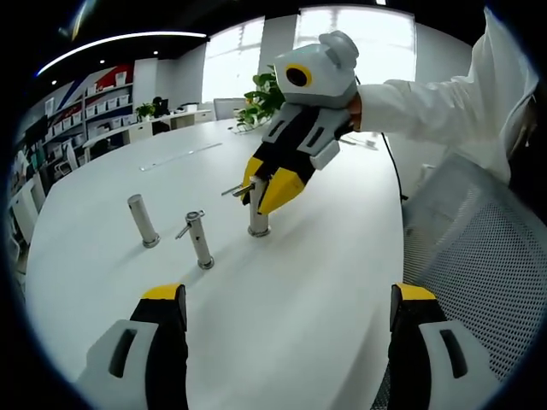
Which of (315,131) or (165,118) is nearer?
(315,131)

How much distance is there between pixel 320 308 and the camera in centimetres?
14.6

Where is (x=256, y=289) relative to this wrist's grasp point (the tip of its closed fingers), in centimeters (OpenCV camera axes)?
(-3.0, 1.8, 4.3)

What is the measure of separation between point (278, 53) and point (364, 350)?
3.208m

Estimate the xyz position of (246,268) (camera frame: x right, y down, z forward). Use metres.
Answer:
(-0.040, 0.062, 0.178)

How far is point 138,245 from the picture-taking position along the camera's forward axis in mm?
174

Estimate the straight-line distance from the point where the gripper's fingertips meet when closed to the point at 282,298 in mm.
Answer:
46

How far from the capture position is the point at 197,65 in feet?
9.424

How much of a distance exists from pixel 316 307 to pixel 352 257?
8.4 cm

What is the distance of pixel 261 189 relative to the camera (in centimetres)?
17.3

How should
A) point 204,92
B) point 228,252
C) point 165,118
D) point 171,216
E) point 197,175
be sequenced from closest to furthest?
point 228,252 → point 171,216 → point 197,175 → point 165,118 → point 204,92

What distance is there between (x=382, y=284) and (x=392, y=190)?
0.996ft

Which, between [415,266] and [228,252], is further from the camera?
[415,266]

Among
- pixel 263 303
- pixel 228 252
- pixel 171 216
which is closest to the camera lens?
pixel 263 303

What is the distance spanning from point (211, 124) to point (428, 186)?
1.181 m

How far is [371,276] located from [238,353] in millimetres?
158

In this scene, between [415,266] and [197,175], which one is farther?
[197,175]

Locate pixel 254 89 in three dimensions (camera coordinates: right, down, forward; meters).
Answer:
(-0.539, -2.086, 2.626)

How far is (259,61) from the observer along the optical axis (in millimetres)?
2231

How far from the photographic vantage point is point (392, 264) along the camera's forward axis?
0.195m

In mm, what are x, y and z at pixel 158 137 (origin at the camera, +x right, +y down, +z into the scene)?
(-671, -380, 730)

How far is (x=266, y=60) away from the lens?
2.181 meters

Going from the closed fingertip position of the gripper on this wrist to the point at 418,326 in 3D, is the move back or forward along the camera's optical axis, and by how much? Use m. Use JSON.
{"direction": "back", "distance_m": 0.064}

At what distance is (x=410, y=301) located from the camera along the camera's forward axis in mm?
72

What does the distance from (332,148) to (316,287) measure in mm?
137

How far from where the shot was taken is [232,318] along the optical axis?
0.130 metres

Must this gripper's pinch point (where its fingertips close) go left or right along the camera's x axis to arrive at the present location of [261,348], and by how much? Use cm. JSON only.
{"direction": "left", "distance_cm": 2.2}
